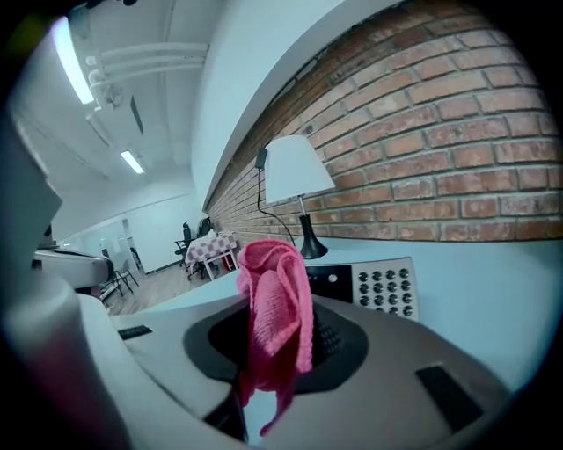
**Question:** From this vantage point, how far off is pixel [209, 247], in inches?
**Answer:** Pixel [209, 247] sits about 56 inches away.

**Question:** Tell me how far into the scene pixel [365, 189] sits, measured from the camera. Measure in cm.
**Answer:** Roughly 36 centimetres from the viewpoint.

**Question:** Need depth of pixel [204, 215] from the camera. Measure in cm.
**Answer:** Roughly 371 centimetres from the viewpoint.

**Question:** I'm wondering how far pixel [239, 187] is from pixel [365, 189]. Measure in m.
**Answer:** Close to 1.02 metres.

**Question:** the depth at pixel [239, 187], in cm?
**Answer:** Around 113 centimetres.

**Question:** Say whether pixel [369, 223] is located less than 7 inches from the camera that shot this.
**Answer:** No.

